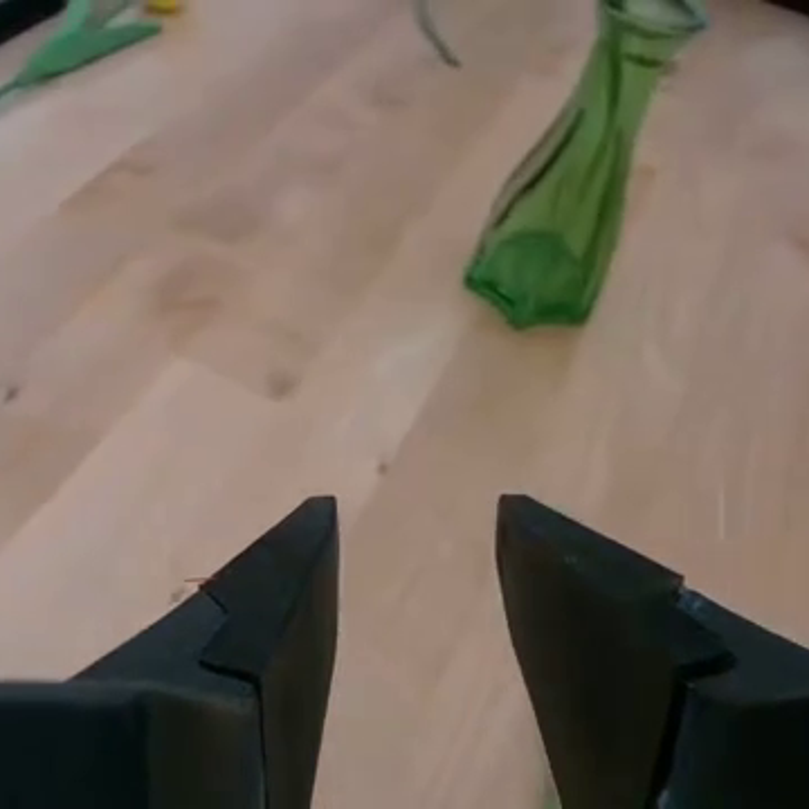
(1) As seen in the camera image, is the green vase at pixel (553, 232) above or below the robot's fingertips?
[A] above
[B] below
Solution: A
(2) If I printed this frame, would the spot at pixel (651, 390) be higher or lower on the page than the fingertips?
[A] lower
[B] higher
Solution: B
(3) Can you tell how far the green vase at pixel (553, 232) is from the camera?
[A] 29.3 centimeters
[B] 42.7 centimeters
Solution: A
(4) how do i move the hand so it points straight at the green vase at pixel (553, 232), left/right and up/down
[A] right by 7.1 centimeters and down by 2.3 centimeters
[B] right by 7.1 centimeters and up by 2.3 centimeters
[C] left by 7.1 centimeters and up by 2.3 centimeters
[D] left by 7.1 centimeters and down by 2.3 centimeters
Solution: B
